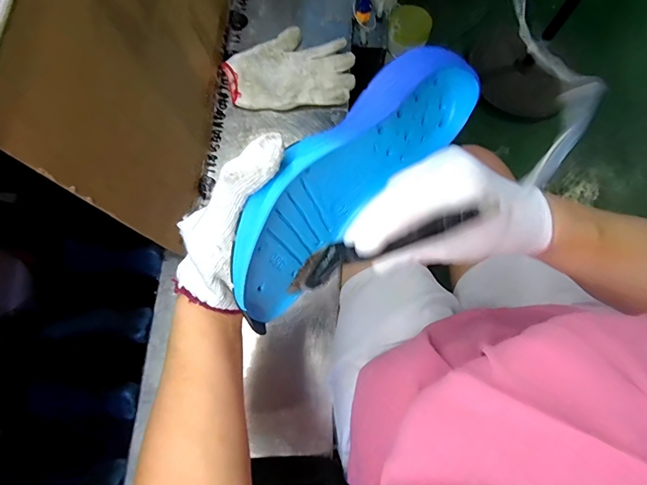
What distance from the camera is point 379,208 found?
0.27 meters

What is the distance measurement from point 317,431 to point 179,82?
0.46 metres

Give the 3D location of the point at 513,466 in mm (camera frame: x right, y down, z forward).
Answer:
(101, 119, 199)

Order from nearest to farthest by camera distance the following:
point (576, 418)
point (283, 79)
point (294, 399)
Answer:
point (576, 418)
point (294, 399)
point (283, 79)

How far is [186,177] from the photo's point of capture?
19.61 inches

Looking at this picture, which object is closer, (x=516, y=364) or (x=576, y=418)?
(x=576, y=418)

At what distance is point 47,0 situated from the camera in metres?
0.25

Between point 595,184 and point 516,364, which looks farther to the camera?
point 595,184

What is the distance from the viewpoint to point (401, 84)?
0.937 feet

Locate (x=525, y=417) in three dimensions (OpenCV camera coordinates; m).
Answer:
(0.116, 0.101, 0.216)

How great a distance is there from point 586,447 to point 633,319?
131 millimetres

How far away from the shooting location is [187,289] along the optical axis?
0.27 m

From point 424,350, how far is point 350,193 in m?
0.19

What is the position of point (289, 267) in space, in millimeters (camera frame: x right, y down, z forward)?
(-26, 19, 294)

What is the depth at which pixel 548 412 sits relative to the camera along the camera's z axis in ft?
0.69

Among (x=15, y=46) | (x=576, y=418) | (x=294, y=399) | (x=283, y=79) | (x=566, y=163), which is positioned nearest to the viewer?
(x=576, y=418)

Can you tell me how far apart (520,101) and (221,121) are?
1.21 meters

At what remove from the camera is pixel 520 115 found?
136.5 centimetres

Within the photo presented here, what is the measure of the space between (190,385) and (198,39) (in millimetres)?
448

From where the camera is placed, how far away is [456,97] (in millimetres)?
299

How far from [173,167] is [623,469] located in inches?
18.53

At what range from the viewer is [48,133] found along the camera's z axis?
0.27 m

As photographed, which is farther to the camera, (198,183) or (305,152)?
(198,183)
